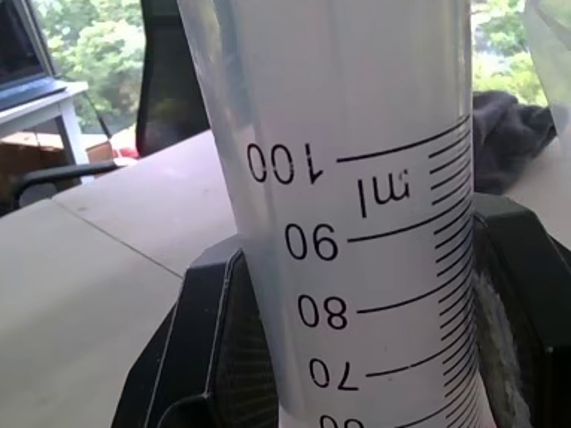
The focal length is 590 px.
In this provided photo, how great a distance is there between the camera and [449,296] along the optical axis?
8.0cm

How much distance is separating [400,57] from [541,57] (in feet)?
0.82

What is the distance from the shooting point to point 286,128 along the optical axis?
0.228ft

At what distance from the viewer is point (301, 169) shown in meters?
0.07

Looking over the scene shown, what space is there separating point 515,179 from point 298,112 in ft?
1.34

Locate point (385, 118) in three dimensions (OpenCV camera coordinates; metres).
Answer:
(0.012, -0.011, 0.069)

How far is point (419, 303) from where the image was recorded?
0.08 m

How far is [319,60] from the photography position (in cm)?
6.7

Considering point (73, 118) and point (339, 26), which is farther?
point (73, 118)

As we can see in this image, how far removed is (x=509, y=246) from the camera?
0.243ft

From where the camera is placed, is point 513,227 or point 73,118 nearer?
point 513,227

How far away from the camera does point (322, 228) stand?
0.239 ft

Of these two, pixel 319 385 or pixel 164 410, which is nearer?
pixel 164 410

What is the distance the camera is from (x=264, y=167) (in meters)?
0.07

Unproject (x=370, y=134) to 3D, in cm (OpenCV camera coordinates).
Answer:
(1.0, -0.9, 6.9)
